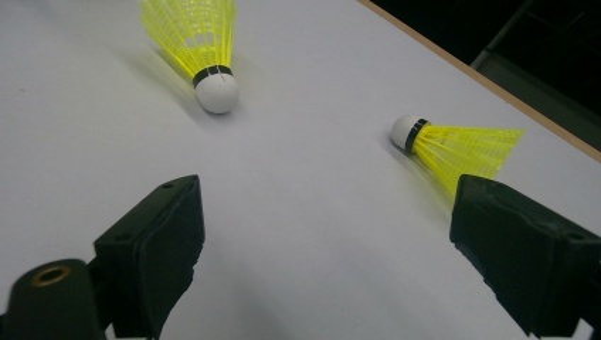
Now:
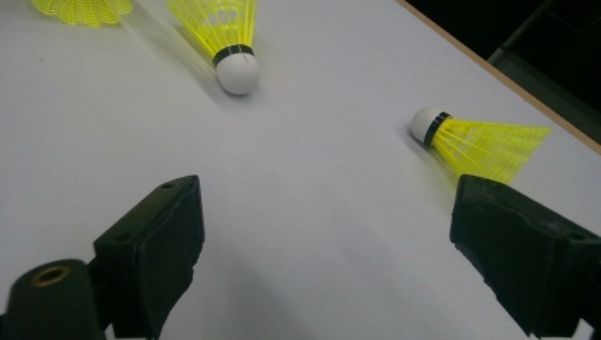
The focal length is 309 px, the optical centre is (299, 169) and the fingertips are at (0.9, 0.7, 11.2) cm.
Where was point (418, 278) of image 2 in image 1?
[411, 284]
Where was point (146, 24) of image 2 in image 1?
[127, 50]
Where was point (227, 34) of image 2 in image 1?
[205, 56]
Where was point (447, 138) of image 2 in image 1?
[426, 144]
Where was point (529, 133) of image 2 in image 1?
[503, 136]
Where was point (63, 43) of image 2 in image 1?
[43, 73]
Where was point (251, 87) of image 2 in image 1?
[231, 105]
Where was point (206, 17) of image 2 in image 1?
[183, 41]
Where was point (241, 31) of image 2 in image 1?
[219, 53]
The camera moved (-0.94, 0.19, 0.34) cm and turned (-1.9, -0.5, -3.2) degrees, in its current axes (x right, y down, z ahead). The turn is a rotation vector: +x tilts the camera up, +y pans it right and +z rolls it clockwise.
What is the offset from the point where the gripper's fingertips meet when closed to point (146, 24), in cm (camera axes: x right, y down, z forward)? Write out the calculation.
Match in image 1: (127, 50)
Lens distortion: small
With the camera's turn undone = (127, 50) rotated by (1.9, 0.5, 3.2) degrees = (135, 29)
Parallax in x = 135 − 146 = -11 px
Pixels from centre = 135 − 299 = -164 px
Depth = (focal length × move right − pixels from centre × move ahead) / parallax = (309 × (-0.94) − (-164) × 0.34) / (-11) = (-290.46 − (-55.76)) / (-11) = -234.7 / (-11) = 21.3 cm
Right of the camera ≈ -10.7 cm
Down from the camera ≈ -10.1 cm
Offset = (right, down, depth) − fingertips = (-10.7, -10.1, 21.3) − (0.9, 0.7, 11.2) = (-11.6, -10.8, 10.1) cm
Would closing now pinch that exact spot? no
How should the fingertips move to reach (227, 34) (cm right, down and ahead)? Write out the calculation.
Match in image 1: (205, 56)
Lens distortion: small, but there's too little parallax to triangulate reliably
Depth by eye ≈ 18.5 cm
Right of the camera = (x − centre x) × depth / focal length = (227 − 299) × 18.5 / 309 = -4.3 cm
Down from the camera = (y − centre y) × depth / focal length = (34 − 169) × 18.5 / 309 = -8.1 cm
Offset = (right, down, depth) − fingertips = (-4.3, -8.1, 18.5) − (0.9, 0.7, 11.2) = (-5.2, -8.8, 7.3) cm
Would closing now pinch that exact spot? no
